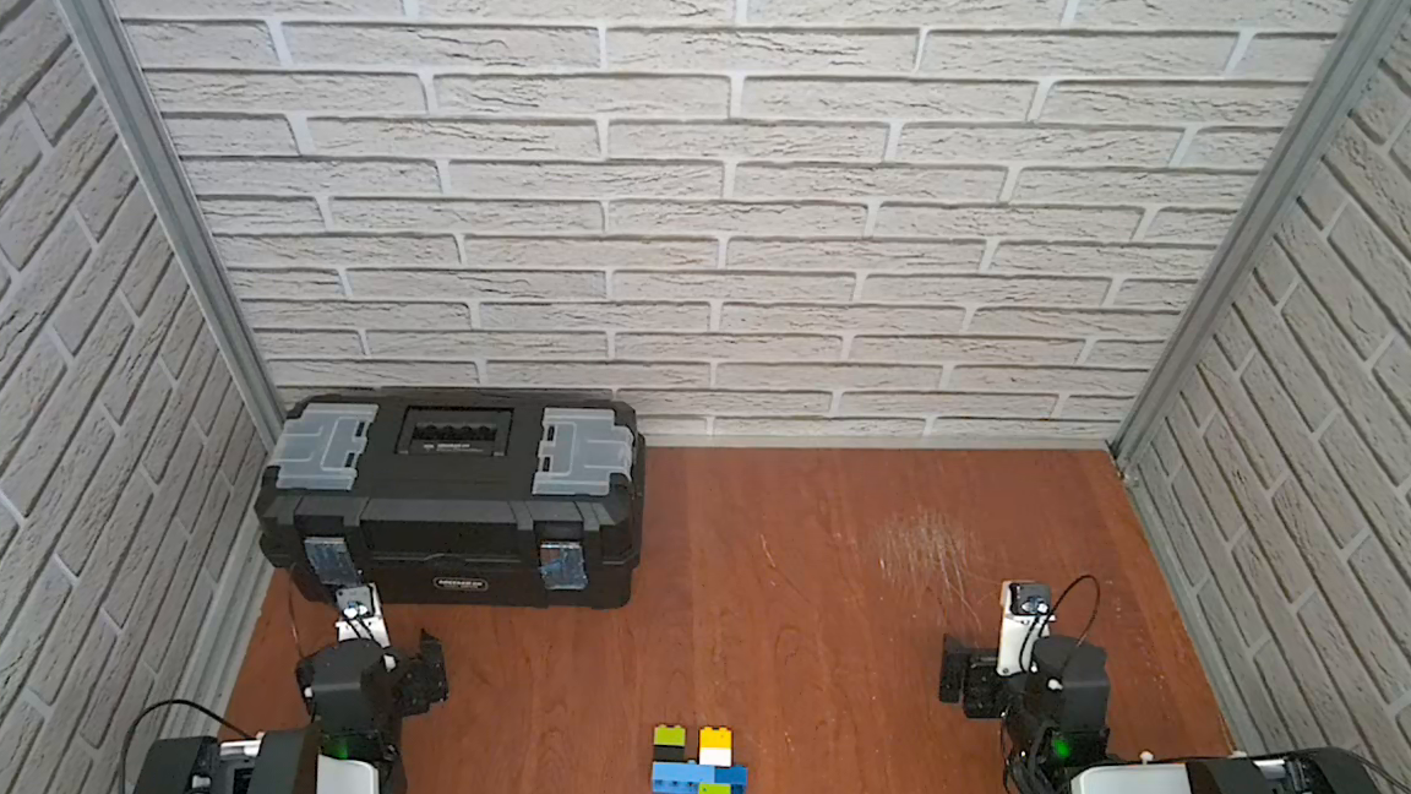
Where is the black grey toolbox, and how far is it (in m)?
(368, 498), 0.921 m
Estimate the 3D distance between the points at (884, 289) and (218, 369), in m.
0.83
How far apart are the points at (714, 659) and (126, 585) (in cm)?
62.8
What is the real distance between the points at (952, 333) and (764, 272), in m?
0.27
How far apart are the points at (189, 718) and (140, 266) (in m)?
0.50
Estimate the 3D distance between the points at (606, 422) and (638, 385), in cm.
21.5
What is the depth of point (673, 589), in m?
1.08
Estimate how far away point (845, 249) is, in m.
1.05
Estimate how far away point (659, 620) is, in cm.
104.9
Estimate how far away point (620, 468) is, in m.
0.96
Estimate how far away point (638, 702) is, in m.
0.98
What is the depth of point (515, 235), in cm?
102.4
